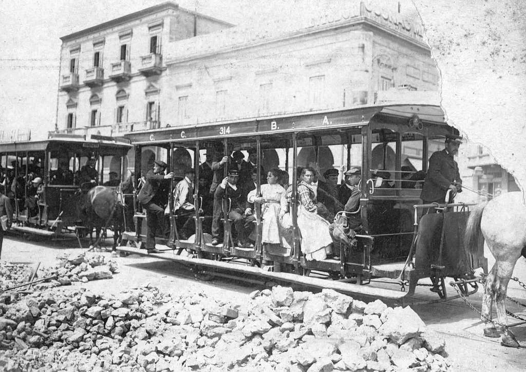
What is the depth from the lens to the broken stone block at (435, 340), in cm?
438.7
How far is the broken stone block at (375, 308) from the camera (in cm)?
484.0
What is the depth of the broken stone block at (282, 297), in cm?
511.3
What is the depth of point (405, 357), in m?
4.12
